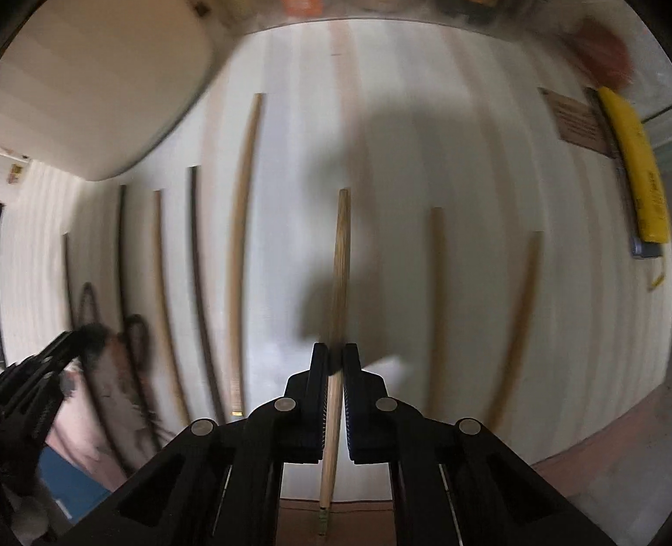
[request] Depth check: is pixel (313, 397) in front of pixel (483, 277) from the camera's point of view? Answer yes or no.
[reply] Yes.
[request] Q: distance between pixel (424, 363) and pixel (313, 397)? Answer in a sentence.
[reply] Measured in 3D, the distance from pixel (424, 363) to pixel (313, 397) is 0.051 m.
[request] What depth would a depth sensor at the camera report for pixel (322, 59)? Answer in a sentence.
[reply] Pixel (322, 59) has a depth from the camera of 0.104 m.
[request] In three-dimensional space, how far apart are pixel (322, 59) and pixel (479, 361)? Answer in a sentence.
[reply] Pixel (322, 59) and pixel (479, 361) are 0.164 m apart.
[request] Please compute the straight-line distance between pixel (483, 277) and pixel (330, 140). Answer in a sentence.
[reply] In the real scene, pixel (483, 277) and pixel (330, 140) are separated by 0.086 m, point to point.
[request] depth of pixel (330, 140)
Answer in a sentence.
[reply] Looking through the camera, pixel (330, 140) is about 0.104 m away.
